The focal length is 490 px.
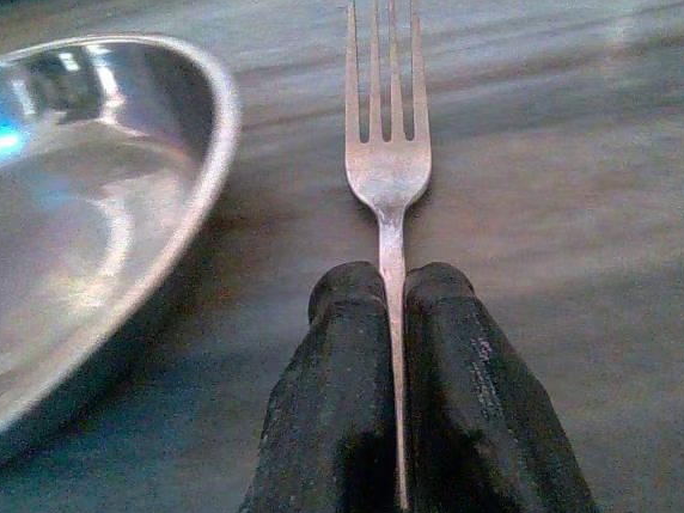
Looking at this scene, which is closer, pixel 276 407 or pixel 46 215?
pixel 276 407

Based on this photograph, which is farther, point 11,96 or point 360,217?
point 11,96

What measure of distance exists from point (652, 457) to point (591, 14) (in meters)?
0.15

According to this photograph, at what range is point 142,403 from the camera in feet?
0.33

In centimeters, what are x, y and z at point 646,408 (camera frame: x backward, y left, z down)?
(-7.8, -5.0, 2.5)

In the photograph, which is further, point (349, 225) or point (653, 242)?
point (349, 225)

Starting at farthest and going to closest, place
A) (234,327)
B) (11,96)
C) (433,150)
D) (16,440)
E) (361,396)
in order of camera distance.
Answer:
(11,96), (433,150), (234,327), (16,440), (361,396)

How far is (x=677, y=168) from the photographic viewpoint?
0.11 meters

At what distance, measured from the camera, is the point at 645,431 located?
0.249 feet

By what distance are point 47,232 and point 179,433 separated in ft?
0.27

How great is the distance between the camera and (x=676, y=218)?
102mm

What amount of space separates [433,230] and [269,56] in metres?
0.12

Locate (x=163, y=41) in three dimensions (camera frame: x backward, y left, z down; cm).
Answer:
(-14.4, 5.2, -6.3)

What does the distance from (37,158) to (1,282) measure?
4.6 centimetres

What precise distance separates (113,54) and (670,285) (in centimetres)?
16.0

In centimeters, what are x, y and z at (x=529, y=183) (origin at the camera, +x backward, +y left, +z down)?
(-11.7, -4.6, -1.8)

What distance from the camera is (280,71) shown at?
0.18 m

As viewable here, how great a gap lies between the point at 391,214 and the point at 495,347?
0.06 meters

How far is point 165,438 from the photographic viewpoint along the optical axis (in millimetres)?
93

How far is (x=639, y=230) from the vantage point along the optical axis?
102mm

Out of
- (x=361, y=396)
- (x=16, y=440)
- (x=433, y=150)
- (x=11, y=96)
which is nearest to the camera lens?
(x=361, y=396)

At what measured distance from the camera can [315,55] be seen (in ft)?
0.60

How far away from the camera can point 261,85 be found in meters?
0.17
